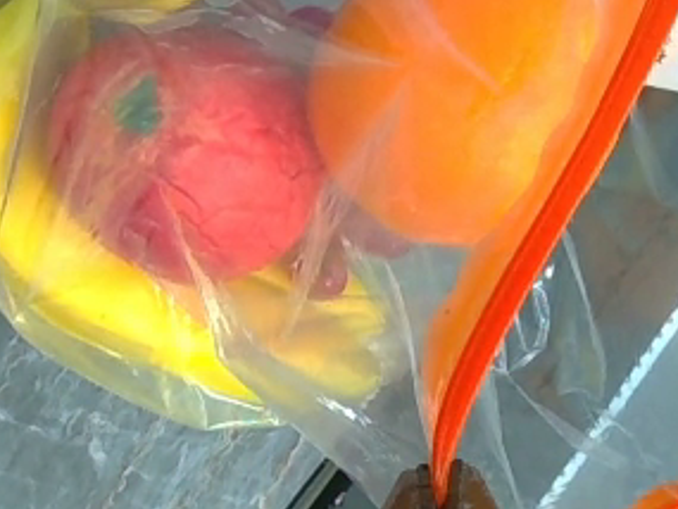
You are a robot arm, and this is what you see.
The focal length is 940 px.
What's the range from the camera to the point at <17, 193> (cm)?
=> 23.4 cm
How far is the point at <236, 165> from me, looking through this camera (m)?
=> 0.220 m
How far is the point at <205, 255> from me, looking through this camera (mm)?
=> 227 mm
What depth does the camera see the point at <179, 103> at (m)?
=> 0.220 m
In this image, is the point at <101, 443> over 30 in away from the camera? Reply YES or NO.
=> NO
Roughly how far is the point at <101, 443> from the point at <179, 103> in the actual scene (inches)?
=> 6.2 in
